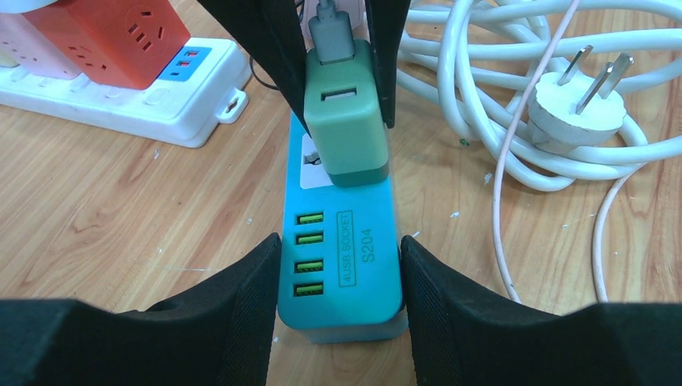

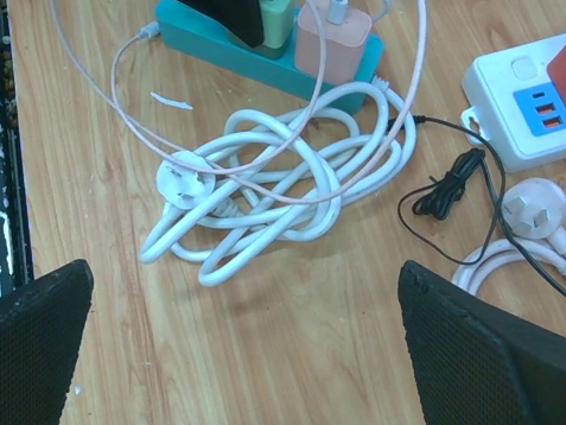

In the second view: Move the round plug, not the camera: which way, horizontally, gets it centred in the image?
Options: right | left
right
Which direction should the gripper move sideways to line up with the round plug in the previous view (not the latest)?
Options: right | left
right
